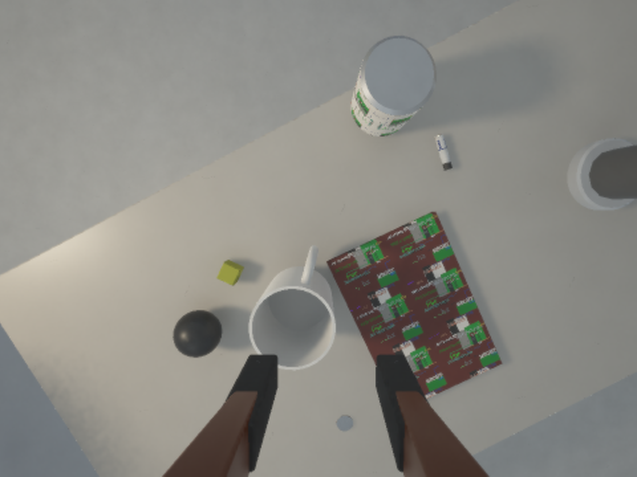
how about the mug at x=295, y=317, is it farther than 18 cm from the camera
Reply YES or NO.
YES
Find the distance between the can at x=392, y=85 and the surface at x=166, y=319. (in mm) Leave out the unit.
393
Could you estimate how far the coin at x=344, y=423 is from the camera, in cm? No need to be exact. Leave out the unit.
47
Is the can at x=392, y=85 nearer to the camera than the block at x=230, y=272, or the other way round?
can
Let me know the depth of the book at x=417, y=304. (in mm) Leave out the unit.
448
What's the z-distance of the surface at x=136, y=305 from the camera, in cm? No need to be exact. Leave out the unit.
46
